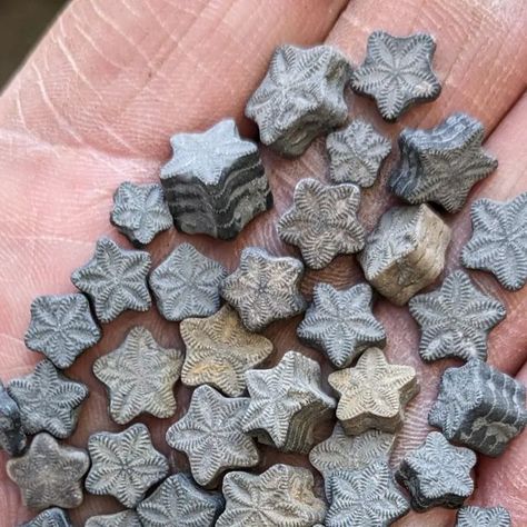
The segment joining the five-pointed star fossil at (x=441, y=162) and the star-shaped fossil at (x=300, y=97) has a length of 0.6 in.
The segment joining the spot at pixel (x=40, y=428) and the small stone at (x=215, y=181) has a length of 1.1 in.
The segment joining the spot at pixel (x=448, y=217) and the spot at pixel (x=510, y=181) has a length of 0.3 in.
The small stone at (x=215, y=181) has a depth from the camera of 5.3 in.
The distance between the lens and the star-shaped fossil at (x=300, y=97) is 5.4 in.
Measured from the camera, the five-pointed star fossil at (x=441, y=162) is 5.4 in away.
